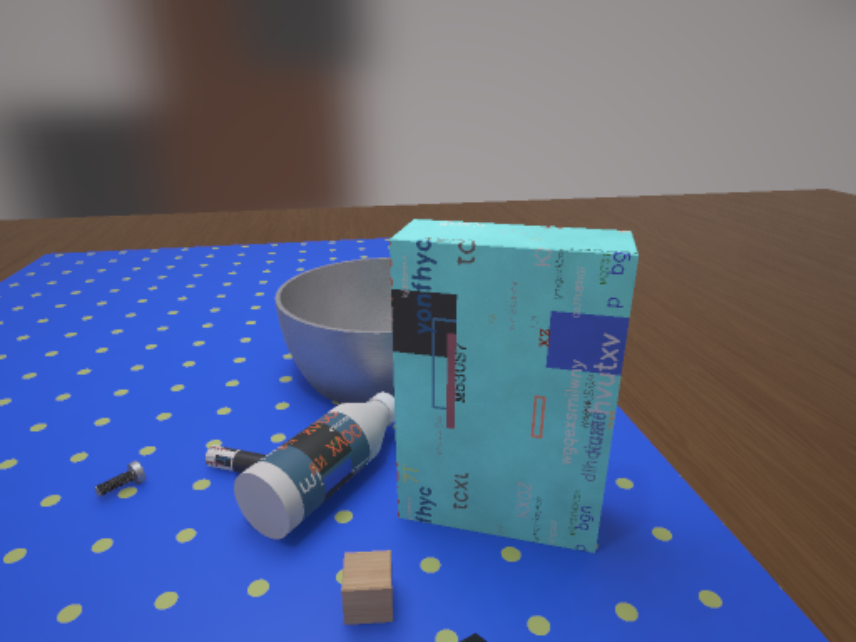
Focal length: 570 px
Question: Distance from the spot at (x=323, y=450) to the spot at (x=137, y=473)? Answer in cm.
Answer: 16.3

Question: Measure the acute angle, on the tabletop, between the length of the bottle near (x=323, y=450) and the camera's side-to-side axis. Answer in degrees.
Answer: 59

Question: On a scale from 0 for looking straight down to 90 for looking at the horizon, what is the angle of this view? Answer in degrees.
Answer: 67

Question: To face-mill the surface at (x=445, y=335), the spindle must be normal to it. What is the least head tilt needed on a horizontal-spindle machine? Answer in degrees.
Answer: 0

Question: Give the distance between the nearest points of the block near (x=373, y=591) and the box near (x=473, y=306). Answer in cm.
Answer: 5.9

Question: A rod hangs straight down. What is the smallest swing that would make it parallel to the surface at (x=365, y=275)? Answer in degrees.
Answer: 5

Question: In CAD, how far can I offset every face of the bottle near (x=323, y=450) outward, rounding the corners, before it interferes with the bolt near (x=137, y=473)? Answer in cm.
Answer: 10.1

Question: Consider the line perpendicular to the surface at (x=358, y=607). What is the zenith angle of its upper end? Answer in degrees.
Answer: 90

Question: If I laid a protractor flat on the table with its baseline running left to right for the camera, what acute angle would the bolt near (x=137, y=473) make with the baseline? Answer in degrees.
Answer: 49

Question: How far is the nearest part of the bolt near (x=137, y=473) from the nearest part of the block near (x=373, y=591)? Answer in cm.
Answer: 20.7

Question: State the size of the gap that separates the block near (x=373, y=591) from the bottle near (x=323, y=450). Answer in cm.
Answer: 5.3

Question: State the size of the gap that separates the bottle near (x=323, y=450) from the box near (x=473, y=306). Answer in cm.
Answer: 3.2

